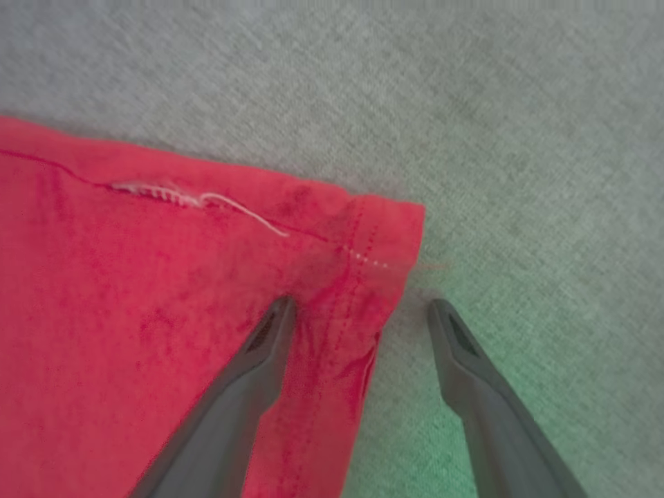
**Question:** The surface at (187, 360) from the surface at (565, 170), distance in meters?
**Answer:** 0.141 meters

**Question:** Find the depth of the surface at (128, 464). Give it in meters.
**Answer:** 0.110 meters

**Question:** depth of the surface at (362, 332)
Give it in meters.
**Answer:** 0.110 meters

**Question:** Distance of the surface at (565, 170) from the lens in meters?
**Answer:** 0.112 meters

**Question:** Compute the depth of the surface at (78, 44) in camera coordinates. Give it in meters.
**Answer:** 0.106 meters

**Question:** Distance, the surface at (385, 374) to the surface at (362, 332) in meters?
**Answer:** 0.018 meters

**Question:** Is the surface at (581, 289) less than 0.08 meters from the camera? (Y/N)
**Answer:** N

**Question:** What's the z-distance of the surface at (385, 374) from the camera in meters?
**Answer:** 0.115 meters

